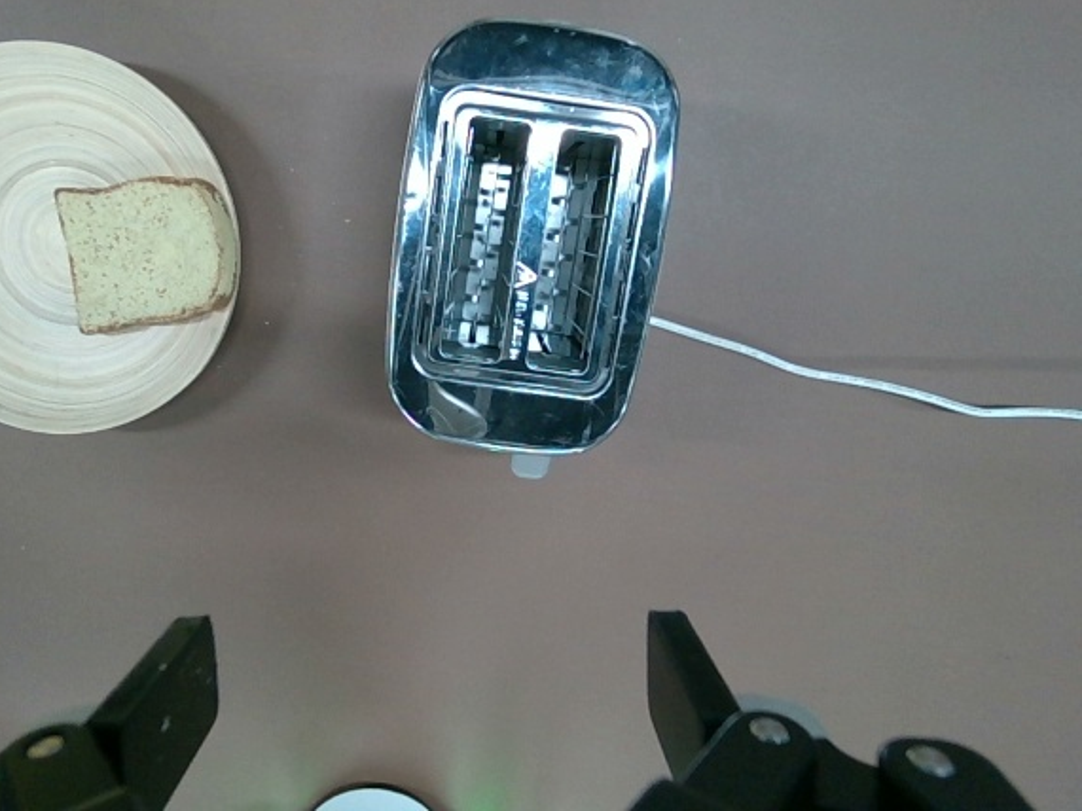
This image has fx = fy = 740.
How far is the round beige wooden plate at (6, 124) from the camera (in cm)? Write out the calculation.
Real size ≈ 30.1 cm
Edges: (52, 44), (52, 432)
Size in the image = 432 - 44 = 388 px
Depth = focal length × real size / size in the image = 740 × 30.1 / 388 = 57.4 cm
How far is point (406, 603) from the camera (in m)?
0.659
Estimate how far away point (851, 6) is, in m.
0.566
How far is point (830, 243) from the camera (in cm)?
59.9
